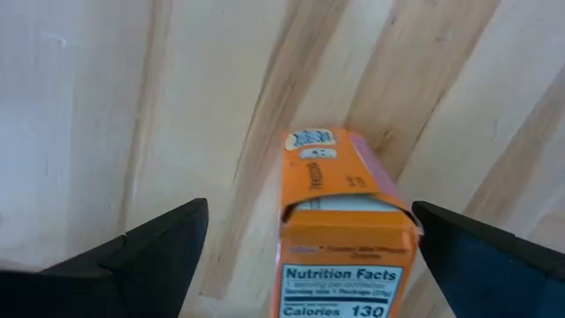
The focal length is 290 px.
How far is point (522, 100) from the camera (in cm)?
13.8
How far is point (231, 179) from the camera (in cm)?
15.6
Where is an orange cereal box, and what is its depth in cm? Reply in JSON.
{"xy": [350, 233], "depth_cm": 7.9}
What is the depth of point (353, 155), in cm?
10.3
